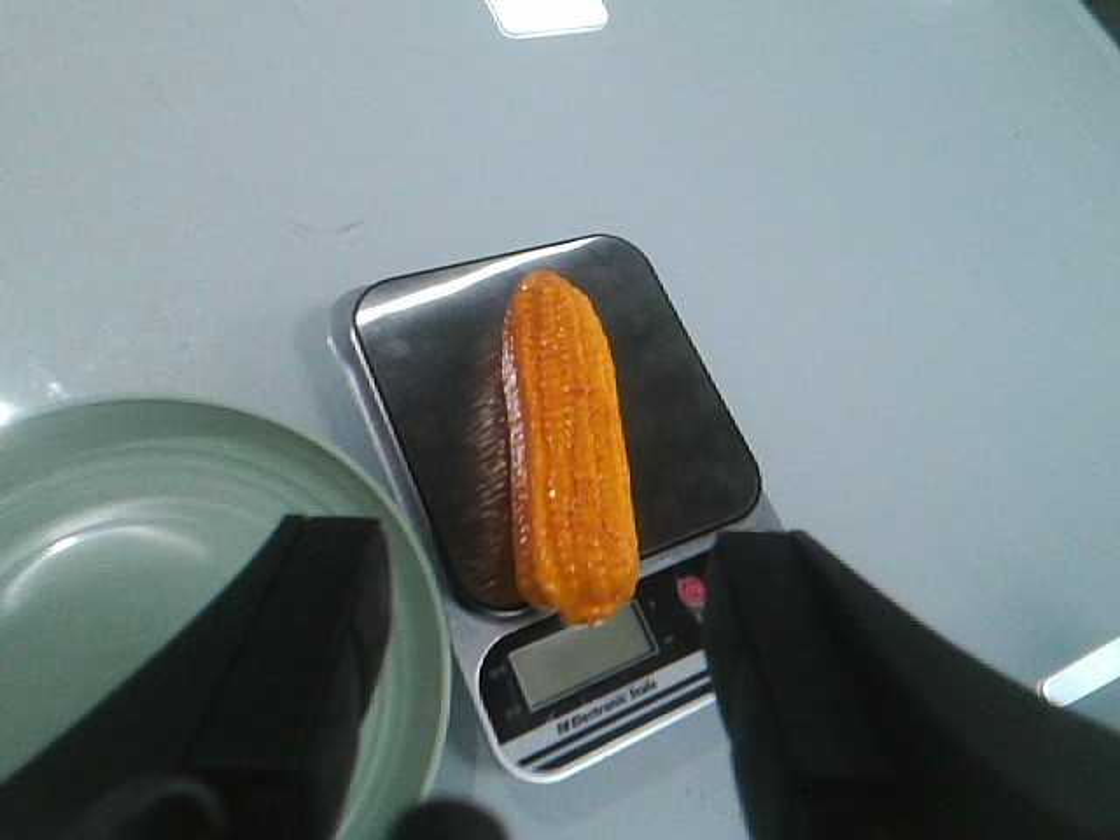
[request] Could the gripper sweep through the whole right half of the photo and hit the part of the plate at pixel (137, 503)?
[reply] no
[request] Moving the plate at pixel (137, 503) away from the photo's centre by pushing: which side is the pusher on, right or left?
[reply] right
